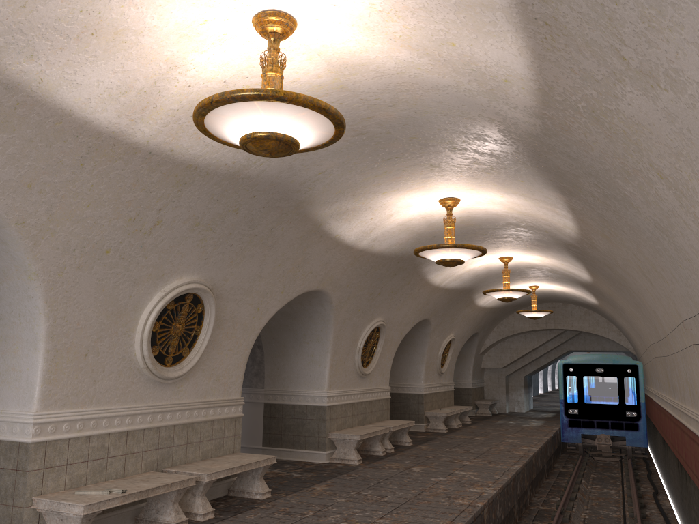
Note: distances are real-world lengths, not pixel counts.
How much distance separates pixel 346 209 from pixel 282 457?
17.2 feet

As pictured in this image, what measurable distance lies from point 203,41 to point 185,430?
4698mm

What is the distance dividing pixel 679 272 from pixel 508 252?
738 cm

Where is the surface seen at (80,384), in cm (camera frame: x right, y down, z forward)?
(-259, 118, 582)

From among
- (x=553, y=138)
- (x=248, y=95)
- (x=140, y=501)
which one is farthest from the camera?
(x=140, y=501)

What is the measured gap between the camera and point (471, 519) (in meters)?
6.94

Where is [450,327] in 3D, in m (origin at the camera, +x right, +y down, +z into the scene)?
(2.89, 1.88, 17.24)

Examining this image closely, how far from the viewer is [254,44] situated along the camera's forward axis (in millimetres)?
4418

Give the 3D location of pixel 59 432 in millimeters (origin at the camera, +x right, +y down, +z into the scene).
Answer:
(-2679, 1577, 5584)

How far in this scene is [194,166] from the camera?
5.70 m

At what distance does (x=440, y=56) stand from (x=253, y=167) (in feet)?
8.40

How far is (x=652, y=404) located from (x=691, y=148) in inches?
610

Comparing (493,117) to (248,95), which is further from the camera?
(493,117)

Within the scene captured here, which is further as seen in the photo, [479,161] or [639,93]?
[479,161]

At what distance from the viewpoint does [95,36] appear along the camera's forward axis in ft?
13.1

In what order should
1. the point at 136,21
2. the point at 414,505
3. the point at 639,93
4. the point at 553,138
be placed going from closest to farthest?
the point at 639,93, the point at 136,21, the point at 553,138, the point at 414,505

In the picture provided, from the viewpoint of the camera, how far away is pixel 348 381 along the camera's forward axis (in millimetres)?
11649

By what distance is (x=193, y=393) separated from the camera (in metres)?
7.39

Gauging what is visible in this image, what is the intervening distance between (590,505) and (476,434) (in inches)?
129

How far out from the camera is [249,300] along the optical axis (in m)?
8.05

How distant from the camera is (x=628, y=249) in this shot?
6.62 m

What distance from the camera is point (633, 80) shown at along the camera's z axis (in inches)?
113

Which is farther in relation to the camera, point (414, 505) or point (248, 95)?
point (414, 505)
